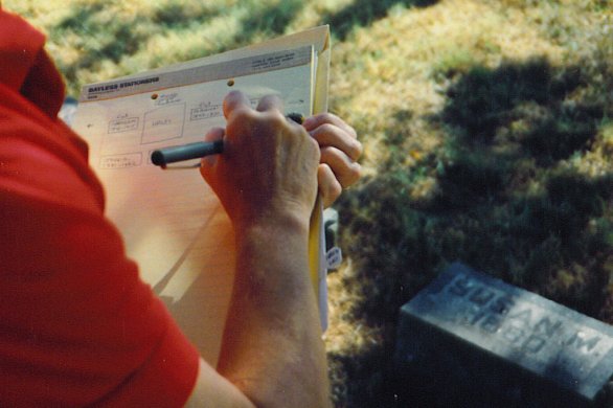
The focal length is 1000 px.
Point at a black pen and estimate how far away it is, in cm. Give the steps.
Location: (198, 149)
Edges: (152, 162), (303, 117)
Apparent size = √((303 − 152)² + (162 − 117)²) = 158 px
Physical size ≈ 13.0 cm
Depth = focal length × physical size / apparent size = 1000 × 13.0 / 158 = 82.3 cm
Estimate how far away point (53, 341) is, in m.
0.635
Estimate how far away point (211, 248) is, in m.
0.864
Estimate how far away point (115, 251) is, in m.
0.668
